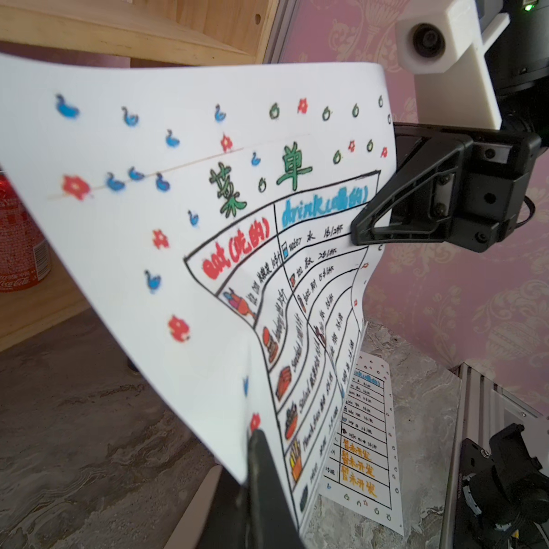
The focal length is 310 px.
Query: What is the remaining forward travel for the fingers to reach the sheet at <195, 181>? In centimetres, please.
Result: 3.4 cm more.
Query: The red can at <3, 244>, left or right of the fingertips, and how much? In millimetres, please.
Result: It comes to 199 mm to the left.
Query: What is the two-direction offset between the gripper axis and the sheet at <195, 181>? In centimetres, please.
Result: It's 1.7 cm to the left and 6.8 cm up.
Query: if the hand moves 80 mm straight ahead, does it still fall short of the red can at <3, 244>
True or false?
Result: true
